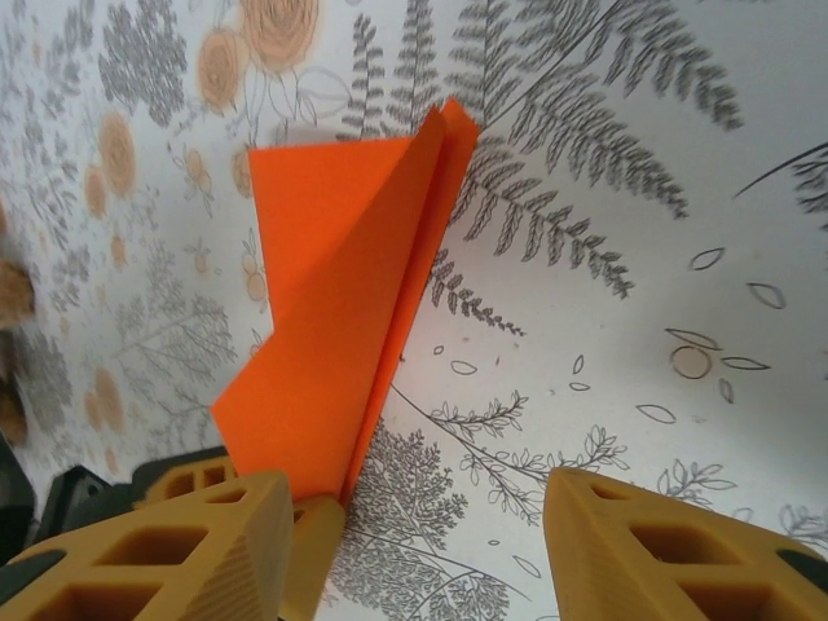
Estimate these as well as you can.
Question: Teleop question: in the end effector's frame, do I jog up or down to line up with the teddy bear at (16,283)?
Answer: Move the gripper down.

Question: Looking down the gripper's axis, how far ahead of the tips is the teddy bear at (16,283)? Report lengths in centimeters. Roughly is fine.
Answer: 30 centimeters or so.

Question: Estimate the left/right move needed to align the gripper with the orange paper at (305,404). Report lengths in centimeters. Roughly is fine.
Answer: Probably 3 centimeters left.

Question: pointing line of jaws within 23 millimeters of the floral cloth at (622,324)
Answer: no

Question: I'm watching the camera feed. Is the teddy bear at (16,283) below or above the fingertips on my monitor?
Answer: In the image, the teddy bear at (16,283) is above the fingertips.

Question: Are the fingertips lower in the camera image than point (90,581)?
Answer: No.

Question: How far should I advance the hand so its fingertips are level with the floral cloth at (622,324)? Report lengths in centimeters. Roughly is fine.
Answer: About 3 centimeters along the axis.

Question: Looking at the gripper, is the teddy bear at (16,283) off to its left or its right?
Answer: Should be left.

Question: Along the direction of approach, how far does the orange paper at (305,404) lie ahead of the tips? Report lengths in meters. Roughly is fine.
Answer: 0.05 meters forward.

